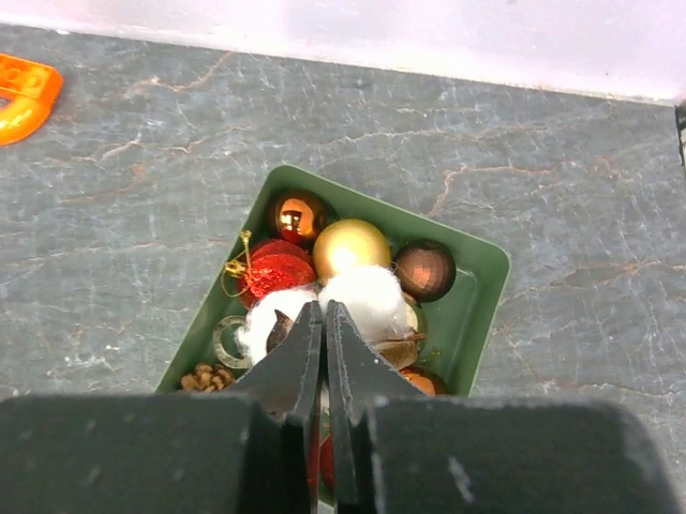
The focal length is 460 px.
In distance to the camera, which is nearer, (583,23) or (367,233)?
(367,233)

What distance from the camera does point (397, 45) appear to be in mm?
424

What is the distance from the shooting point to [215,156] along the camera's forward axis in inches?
15.74

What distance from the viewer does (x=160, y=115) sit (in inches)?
16.14

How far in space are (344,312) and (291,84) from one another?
1.136ft

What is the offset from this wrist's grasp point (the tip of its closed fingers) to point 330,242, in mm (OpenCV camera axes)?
(-3, -28, 178)

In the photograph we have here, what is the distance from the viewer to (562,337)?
36.4cm

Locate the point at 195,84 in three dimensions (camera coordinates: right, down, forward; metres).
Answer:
(-0.136, -0.159, 0.422)

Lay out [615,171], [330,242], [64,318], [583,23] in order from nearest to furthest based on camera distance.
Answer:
[330,242], [64,318], [583,23], [615,171]

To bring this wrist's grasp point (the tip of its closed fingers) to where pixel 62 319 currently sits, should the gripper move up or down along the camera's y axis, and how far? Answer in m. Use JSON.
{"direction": "down", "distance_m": 0.031}

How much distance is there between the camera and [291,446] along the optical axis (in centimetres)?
4.6

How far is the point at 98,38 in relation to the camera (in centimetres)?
43.4

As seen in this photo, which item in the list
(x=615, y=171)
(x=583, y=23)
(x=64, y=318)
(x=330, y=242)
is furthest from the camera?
(x=615, y=171)

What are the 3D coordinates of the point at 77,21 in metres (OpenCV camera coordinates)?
(-0.253, -0.225, 0.432)

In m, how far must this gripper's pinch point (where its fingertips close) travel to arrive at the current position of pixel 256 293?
0.165

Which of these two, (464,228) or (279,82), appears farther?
(279,82)

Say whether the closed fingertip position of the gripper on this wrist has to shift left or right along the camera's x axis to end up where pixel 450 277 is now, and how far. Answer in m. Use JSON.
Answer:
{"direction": "right", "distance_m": 0.083}

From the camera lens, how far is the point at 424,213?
39.1 centimetres

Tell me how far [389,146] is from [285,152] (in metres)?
0.092

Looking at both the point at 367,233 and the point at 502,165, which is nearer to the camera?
the point at 367,233

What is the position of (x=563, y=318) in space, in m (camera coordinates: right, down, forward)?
(0.174, 0.049, 0.369)

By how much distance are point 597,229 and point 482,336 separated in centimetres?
16.6

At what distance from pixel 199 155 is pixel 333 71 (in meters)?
0.148

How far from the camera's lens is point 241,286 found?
12.39 inches

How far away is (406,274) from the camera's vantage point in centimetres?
33.0

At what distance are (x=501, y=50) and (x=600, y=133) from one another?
11.7 centimetres

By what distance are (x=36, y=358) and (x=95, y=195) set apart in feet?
0.451
